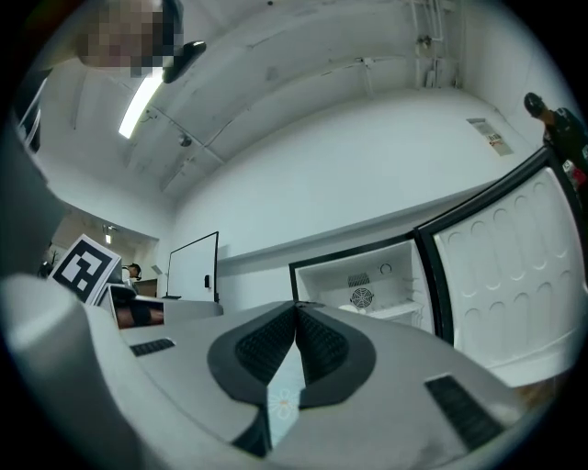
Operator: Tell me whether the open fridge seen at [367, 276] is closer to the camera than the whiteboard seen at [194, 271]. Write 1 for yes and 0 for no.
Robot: 1
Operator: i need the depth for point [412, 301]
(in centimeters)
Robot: About 35 cm from the camera.
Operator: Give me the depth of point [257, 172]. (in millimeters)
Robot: 1450 mm.
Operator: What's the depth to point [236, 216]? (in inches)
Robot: 54 in or so.
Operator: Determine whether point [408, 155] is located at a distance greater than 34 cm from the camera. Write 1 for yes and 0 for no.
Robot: 1
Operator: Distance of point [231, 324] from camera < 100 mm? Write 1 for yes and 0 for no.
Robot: 1
